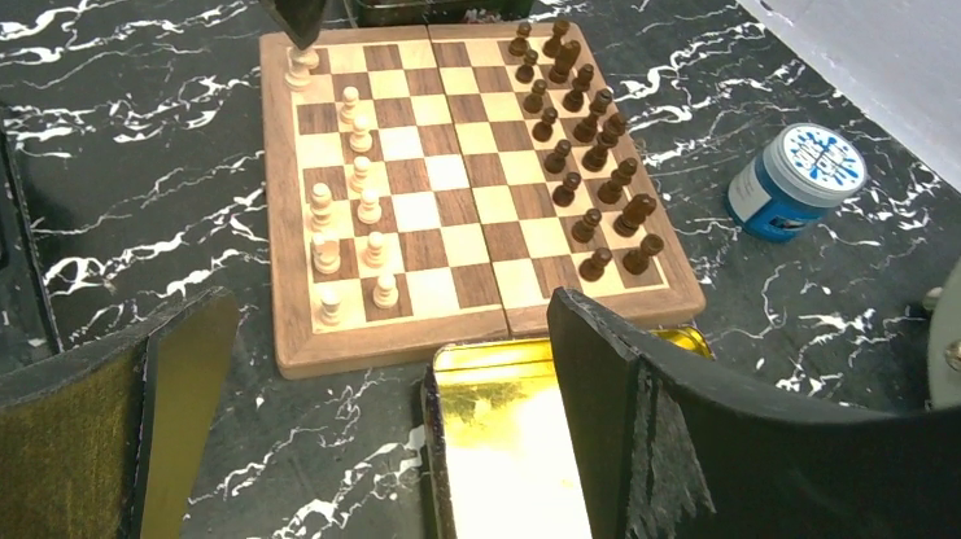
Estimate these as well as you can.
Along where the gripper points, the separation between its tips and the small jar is 197 mm.
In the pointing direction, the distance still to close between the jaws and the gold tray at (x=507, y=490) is 12 mm.
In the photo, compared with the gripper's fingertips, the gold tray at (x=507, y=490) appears lower.
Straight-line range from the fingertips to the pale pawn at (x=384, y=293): 197 mm.
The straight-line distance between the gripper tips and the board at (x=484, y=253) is 238 mm.
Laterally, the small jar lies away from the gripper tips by 282 mm right.
